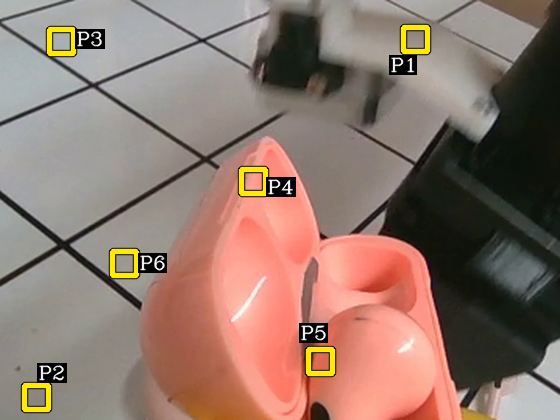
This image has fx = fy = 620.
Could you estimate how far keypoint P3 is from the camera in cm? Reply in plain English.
The distance from the camera to keypoint P3 is 45.1 cm.

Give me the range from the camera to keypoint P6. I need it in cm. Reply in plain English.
The depth of keypoint P6 is 31.4 cm.

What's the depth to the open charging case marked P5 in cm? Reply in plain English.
The open charging case marked P5 sits 7.2 cm from the camera.

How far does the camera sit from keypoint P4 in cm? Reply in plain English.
The distance between the lens and keypoint P4 is 8.7 cm.

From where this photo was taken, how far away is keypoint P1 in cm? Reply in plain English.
In camera coordinates, keypoint P1 has a depth of 16.8 cm.

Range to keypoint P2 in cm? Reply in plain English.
The distance between the camera and keypoint P2 comes out to 25.8 cm.

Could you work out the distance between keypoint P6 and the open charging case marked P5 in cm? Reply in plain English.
The distance from keypoint P6 to the open charging case marked P5 is 25.5 cm.

